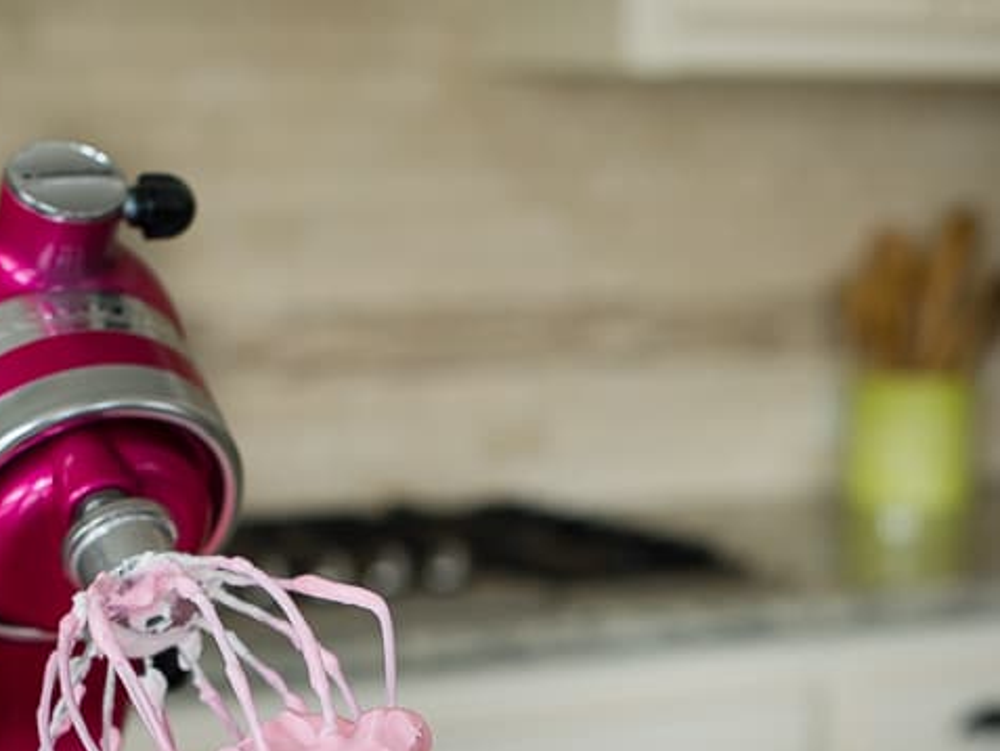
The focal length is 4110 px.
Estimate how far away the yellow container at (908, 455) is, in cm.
455.6
